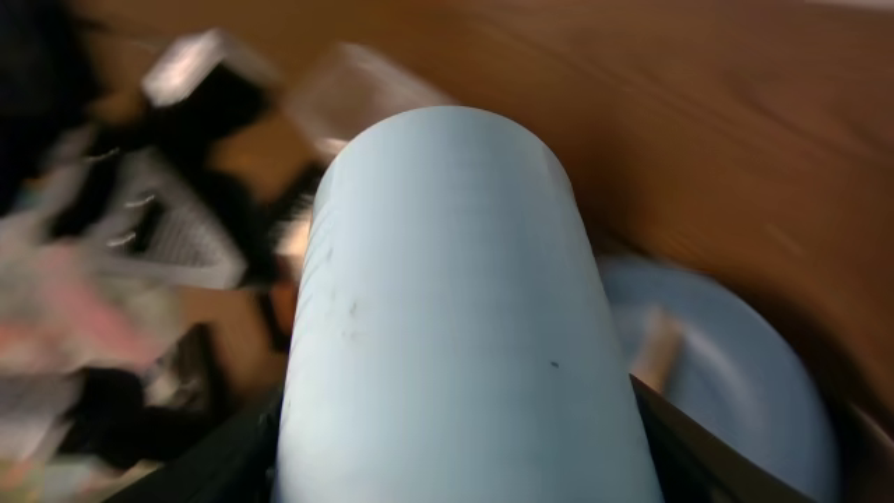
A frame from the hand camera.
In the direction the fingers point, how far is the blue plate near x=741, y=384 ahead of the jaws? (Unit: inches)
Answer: 6.2 inches
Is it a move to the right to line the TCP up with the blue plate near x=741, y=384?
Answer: yes
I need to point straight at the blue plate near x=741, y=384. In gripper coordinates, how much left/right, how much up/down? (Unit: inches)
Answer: right by 7.5 inches and down by 5.0 inches
